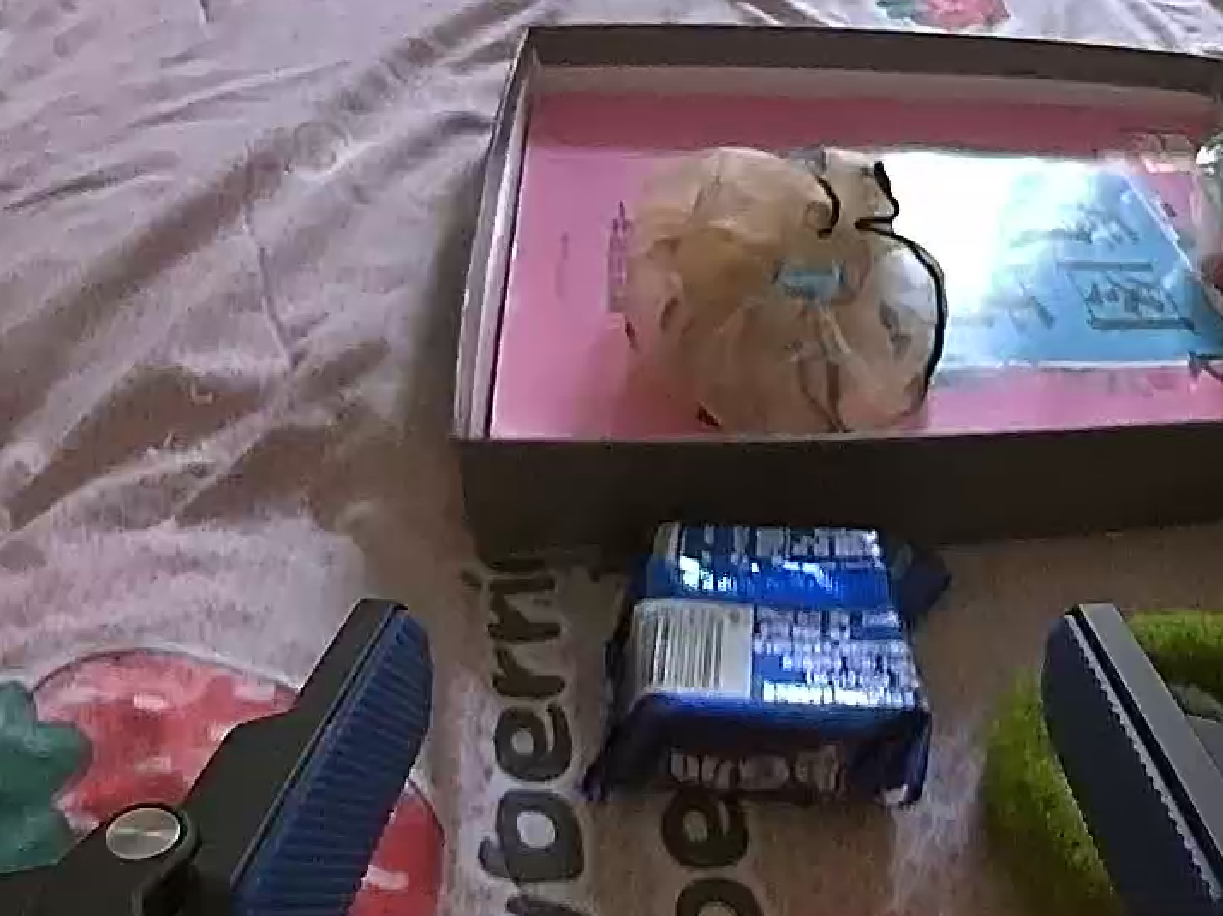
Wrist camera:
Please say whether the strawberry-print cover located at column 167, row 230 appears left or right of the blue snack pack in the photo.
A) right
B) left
B
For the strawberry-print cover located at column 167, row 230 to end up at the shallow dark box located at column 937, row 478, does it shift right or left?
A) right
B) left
A
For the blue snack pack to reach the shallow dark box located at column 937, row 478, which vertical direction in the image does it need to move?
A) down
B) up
B
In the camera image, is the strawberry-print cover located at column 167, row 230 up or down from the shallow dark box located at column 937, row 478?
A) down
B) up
B
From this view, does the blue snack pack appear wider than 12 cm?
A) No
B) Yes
A
